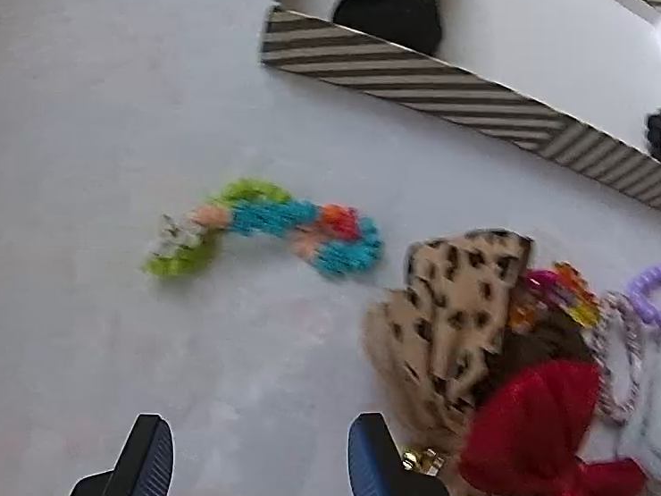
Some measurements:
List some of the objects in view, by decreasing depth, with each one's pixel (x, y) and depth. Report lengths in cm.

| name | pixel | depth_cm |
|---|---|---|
| colorful beaded bracelet | [336, 239] | 21.0 |
| colorful beaded bracelet | [560, 287] | 20.6 |
| brown scrunchie | [553, 335] | 20.3 |

